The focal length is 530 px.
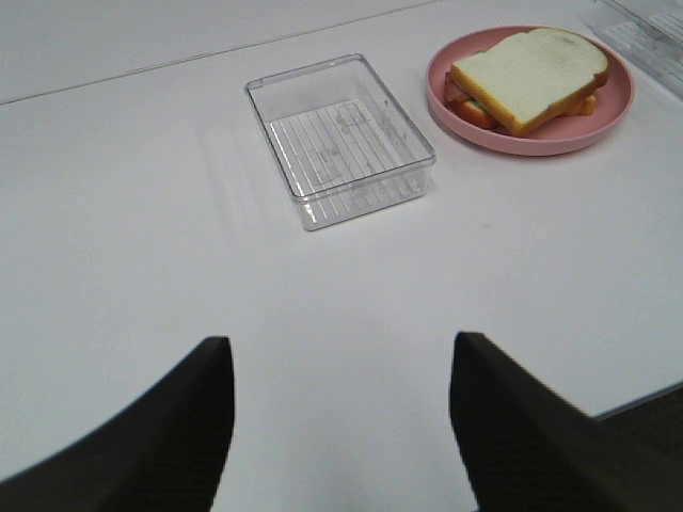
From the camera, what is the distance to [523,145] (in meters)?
0.503

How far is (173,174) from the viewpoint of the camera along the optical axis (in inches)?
21.21

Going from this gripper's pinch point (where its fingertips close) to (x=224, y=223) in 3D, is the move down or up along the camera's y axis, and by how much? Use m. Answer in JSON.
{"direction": "up", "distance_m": 0.040}

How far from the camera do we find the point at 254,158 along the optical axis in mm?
549

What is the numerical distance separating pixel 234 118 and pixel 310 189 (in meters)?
0.149

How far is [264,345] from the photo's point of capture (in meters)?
0.402

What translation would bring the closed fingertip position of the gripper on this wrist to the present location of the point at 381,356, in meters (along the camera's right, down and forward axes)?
(0.031, 0.060, 0.268)

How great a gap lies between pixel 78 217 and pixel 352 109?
11.96 inches

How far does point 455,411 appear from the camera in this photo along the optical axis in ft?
0.385

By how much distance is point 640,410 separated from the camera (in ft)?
1.186

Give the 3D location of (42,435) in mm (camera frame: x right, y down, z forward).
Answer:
(-205, 140, 367)

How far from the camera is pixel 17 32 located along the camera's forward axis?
0.756 meters

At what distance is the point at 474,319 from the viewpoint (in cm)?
40.6

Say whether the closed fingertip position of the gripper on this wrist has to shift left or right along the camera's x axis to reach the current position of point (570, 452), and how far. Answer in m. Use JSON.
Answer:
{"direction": "right", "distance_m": 0.031}

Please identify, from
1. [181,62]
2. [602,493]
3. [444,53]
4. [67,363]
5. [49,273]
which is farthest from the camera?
[181,62]

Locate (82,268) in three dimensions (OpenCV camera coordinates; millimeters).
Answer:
(-224, 31, 464)

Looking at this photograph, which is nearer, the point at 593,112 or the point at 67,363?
the point at 67,363

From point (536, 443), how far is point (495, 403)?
0.053 ft

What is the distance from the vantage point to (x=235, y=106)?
61.1 centimetres

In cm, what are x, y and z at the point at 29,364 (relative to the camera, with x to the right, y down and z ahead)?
(-23.6, 10.0, 40.5)

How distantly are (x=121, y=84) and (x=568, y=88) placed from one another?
512 mm

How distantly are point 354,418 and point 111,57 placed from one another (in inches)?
22.83

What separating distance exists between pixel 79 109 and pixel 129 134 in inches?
3.50

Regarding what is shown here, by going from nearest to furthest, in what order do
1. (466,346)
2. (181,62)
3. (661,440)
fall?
(466,346), (661,440), (181,62)

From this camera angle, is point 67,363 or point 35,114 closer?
point 67,363

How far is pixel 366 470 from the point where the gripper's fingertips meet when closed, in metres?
0.248

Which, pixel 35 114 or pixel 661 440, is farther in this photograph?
pixel 35 114
